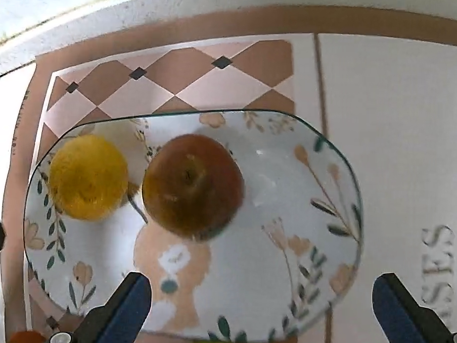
Query: Name the smaller of the two real objects: the yellow fruit @ (88, 174) or the oval plate @ (261, 281).
Result: The yellow fruit
Query: left or right: which way does the brown fruit @ (192, 185) go to reach the oval plate @ (261, 281)?
Result: Right
Query: right or left: where does the oval plate @ (261, 281) have to go to get to the yellow fruit @ (88, 174)?
Result: Left
Query: is the brown fruit @ (192, 185) more than 140 millimeters across
Return a boolean.
Result: False
